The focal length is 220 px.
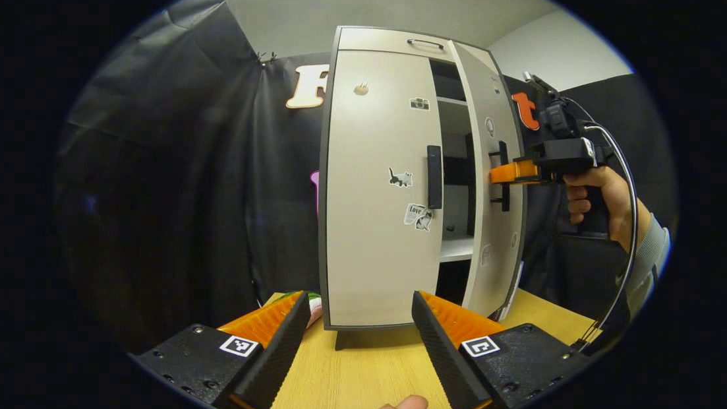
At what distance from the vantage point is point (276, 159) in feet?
2.604

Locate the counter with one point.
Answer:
[362, 377]

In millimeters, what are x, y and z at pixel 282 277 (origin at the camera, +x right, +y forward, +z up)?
(-354, 826, -363)

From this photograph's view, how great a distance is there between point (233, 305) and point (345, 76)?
3.075 ft

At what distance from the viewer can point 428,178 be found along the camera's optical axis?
39.5cm

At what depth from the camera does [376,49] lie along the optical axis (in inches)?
16.29

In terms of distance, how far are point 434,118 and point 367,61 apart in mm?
236

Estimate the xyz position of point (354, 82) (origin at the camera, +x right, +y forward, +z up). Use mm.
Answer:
(-21, 407, 317)

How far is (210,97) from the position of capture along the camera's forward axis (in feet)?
1.501

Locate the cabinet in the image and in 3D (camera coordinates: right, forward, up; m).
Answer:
[389,192], at (0.051, 0.419, 0.026)

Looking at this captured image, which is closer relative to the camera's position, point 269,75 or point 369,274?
point 369,274

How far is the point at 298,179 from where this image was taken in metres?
0.806

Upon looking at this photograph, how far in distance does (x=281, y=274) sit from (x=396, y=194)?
693mm

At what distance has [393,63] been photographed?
416mm

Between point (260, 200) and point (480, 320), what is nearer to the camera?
point (480, 320)

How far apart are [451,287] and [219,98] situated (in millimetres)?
1092

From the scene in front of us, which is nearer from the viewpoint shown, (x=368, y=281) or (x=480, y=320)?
(x=480, y=320)

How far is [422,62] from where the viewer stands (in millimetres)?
423

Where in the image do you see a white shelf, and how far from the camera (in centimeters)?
(456, 249), 51.9 centimeters

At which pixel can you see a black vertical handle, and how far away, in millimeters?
[434,177], 391 millimeters

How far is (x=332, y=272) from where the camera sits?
41.8 cm
